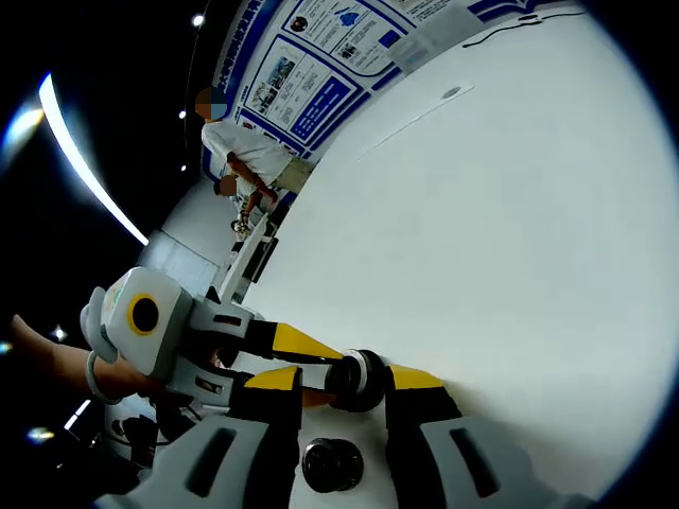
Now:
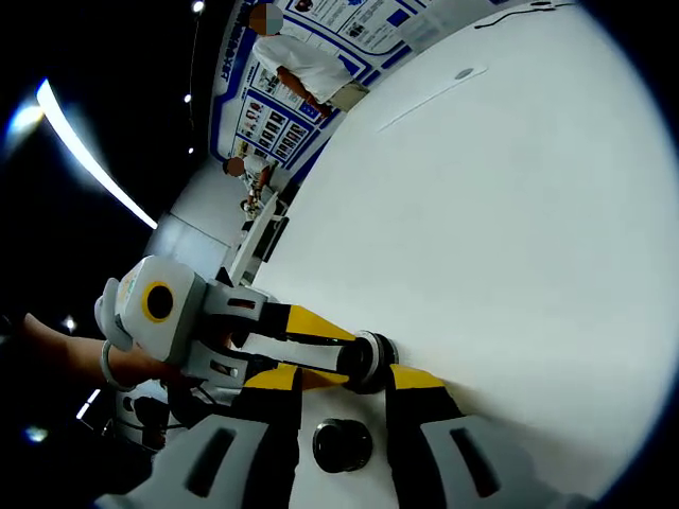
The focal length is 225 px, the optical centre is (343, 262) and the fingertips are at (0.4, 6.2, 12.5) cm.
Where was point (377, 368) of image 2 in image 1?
[365, 386]
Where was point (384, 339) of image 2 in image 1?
[372, 355]
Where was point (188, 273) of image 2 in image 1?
[174, 287]
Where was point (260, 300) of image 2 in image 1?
[246, 317]
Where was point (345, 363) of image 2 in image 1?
[333, 382]
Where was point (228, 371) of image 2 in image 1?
[214, 388]
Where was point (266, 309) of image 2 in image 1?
[252, 326]
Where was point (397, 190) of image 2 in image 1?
[383, 210]
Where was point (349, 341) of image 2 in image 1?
[337, 360]
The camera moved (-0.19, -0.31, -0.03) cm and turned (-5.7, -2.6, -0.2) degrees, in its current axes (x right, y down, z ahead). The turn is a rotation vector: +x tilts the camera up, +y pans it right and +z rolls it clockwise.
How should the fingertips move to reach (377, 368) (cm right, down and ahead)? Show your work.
Match in image 1: (365, 386)
Lens distortion: too large to triangulate
Depth by eye ~ 12.2 cm
Right of the camera ~ 2.0 cm
Down from the camera ~ 6.3 cm
Offset = (right, down, depth) - fingertips = (2.0, 6.3, 12.2) - (0.4, 6.2, 12.5) = (1.6, 0.1, -0.3) cm
Between the fingers? yes
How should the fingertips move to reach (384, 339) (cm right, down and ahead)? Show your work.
Match in image 1: (372, 355)
Lens distortion: small
Corrected for the turn = (372, 355) rotated by (5.7, 2.6, 0.2) degrees = (381, 330)
Shift in y = 330 - 339 = -9 px, too small to triangulate
Depth by eye ~ 13.5 cm
Right of the camera ~ 2.6 cm
Down from the camera ~ 4.9 cm
Offset = (right, down, depth) - fingertips = (2.6, 4.9, 13.5) - (0.4, 6.2, 12.5) = (2.2, -1.3, 1.0) cm
Between the fingers? maybe
